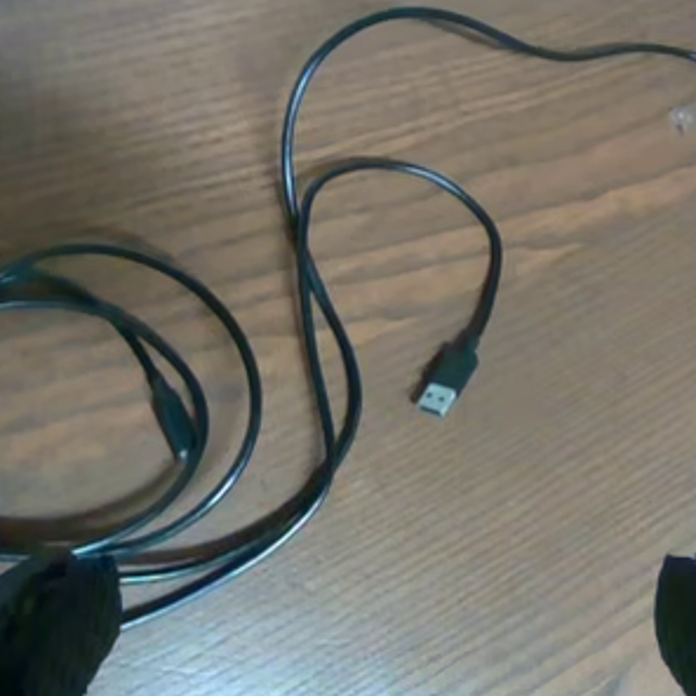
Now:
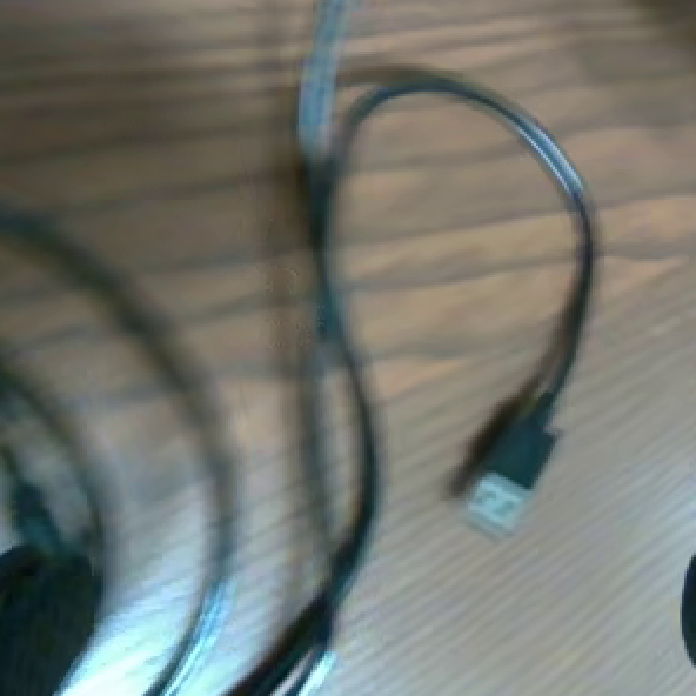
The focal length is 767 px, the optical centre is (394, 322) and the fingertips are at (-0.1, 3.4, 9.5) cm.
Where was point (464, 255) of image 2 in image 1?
[405, 258]
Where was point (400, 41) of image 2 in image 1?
[346, 144]
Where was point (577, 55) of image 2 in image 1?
[474, 128]
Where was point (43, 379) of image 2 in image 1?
[159, 334]
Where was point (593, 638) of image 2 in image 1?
[540, 495]
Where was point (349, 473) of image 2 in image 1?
[340, 387]
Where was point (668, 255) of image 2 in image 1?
[566, 243]
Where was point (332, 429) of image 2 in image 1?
[327, 361]
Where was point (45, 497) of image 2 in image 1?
[179, 397]
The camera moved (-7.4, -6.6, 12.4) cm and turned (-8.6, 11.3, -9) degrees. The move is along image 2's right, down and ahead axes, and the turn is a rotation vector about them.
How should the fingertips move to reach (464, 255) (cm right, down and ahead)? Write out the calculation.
Match in image 1: (405, 258)
Lens distortion: small
Without the rotation = (405, 258) rotated by (8.6, -11.3, 9) degrees = (271, 128)
Parallax in x = 271 − 464 = -193 px
Pixels from centre = 271 − 394 = -123 px
Depth = (focal length × move right − pixels from centre × move ahead) ÷ parallax = (767 × (-7.4) − (-123) × 12.4) ÷ (-193) = (-5675.8 − (-1525.2)) ÷ (-193) = -4150.6 ÷ (-193) = 21.5 cm
Right of the camera = (x − centre x) × depth ÷ focal length = (464 − 394) × 21.5 ÷ 767 = 2.0 cm
Down from the camera = (y − centre y) × depth ÷ focal length = (255 − 322) × 21.5 ÷ 767 = -1.9 cm
From the fingertips = (right, down, depth) − fingertips = (2.0, -1.9, 21.5) − (-0.1, 3.4, 9.5) = (2.1, -5.3, 12.0) cm
If I closed now, would that point be between the fingertips? no
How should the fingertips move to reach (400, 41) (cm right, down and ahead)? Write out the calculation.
Match in image 1: (346, 144)
Lens distortion: small
Without the rotation = (346, 144) rotated by (8.6, -11.3, 9) degrees = (225, -8)
Parallax in x = 225 − 400 = -175 px
Pixels from centre = 225 − 394 = -169 px
Depth = (focal length × move right − pixels from centre × move ahead) ÷ parallax = (767 × (-7.4) − (-169) × 12.4) ÷ (-175) = (-5675.8 − (-2095.6)) ÷ (-175) = -3580.2 ÷ (-175) = 20.5 cm
Right of the camera = (x − centre x) × depth ÷ focal length = (400 − 394) × 20.5 ÷ 767 = 0.2 cm
Down from the camera = (y − centre y) × depth ÷ focal length = (41 − 322) × 20.5 ÷ 767 = -7.5 cm
From the fingertips = (right, down, depth) − fingertips = (0.2, -7.5, 20.5) − (-0.1, 3.4, 9.5) = (0.3, -10.9, 11.0) cm
If I closed now, would that point be between the fingertips? no
